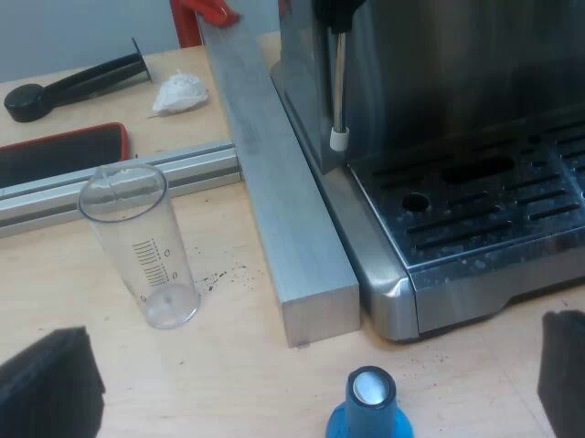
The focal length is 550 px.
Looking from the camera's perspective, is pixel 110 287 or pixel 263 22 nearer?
pixel 110 287

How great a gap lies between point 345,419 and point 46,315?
0.247 m

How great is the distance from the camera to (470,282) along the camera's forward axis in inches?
13.51

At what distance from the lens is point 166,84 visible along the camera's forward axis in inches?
22.78

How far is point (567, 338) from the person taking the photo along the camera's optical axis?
10.7 centimetres

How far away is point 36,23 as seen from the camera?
696 mm

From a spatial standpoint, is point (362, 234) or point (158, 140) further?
point (158, 140)

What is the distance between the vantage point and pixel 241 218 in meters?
0.469

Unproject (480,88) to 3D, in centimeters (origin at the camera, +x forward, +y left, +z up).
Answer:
(41.0, -13.2, 10.7)

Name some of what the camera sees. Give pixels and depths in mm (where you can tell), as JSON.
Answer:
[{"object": "blue tamper", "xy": [370, 408], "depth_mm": 269}, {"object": "bench", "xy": [228, 360], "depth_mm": 374}, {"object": "espresso machine", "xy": [457, 109], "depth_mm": 418}, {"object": "drip tray", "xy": [484, 214], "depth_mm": 372}, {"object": "measuring glass", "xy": [139, 246]}, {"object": "metal bar", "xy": [283, 210], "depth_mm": 399}]

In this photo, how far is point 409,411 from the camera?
33.8cm

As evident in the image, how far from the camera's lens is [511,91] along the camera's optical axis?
420mm

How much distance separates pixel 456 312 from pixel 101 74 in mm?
463

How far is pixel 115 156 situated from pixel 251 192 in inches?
6.78

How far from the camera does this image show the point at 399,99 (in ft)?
1.299

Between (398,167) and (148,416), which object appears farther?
(398,167)

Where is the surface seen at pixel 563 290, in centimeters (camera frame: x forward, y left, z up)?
(39.0, -18.4, -4.0)

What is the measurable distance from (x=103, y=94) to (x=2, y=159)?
143mm
